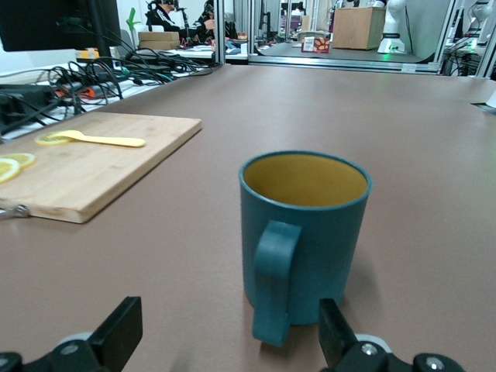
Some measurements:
How far is it from the fingertips to the cup located at column 304, row 198?
approximately 94mm
